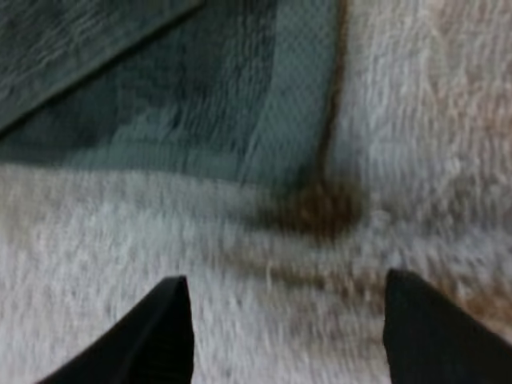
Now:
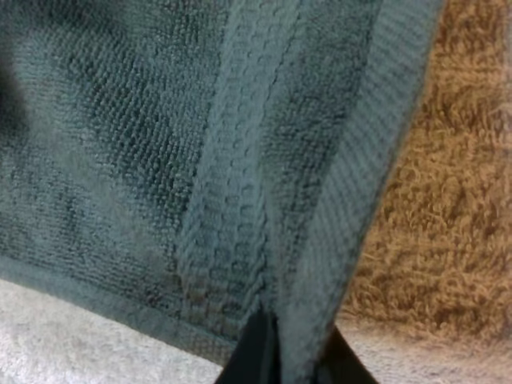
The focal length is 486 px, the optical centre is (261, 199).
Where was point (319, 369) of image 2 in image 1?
on the gripper
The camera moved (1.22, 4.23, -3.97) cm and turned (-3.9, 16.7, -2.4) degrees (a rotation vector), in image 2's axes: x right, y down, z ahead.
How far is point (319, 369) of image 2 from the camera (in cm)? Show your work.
Match in image 1: it moves with the camera, so can't triangulate
Depth ≈ 7.0 cm
